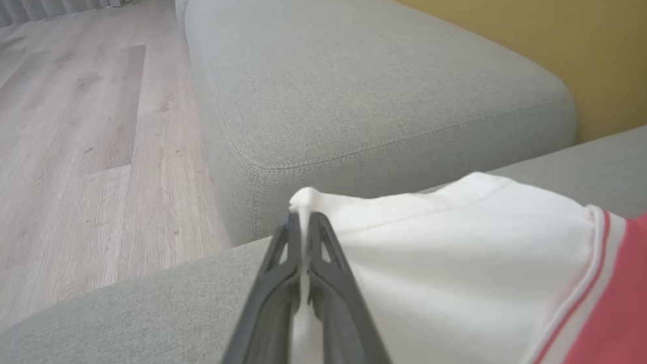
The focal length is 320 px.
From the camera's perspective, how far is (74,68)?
5.206ft

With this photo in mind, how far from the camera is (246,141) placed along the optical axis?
41.4 cm

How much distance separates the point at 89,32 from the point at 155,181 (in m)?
1.981

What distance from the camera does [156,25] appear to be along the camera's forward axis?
2.089 meters

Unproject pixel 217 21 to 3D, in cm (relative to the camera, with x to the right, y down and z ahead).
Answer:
(-26.1, -39.3, 77.6)

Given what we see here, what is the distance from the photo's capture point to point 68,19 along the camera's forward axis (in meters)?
2.452

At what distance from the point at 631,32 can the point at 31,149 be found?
156.3 cm

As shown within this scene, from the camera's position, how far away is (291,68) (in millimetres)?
515

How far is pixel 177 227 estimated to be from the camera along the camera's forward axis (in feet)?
2.447

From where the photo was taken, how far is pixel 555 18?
0.557 meters

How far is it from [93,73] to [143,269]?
136.3cm

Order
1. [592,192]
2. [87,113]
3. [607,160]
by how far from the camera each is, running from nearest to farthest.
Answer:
[592,192], [607,160], [87,113]

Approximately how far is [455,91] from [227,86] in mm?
350

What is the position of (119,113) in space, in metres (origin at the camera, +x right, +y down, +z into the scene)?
(-0.790, -0.268, 1.187)

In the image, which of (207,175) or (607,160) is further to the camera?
(207,175)

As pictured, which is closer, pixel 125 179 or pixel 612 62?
pixel 612 62

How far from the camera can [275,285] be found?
0.075 m
